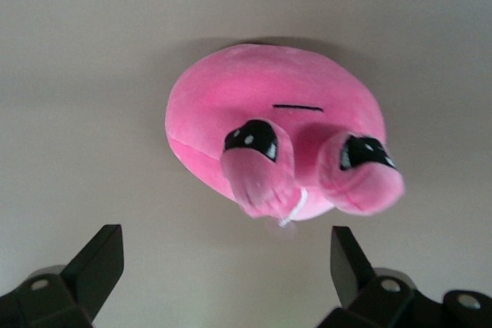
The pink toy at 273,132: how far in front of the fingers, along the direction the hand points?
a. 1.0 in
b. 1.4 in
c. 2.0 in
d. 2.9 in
c. 2.0 in
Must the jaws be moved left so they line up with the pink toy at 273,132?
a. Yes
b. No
b. No
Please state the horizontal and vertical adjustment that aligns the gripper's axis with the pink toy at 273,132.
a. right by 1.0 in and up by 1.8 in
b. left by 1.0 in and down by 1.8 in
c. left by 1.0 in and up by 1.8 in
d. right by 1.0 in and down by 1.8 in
a. right by 1.0 in and up by 1.8 in
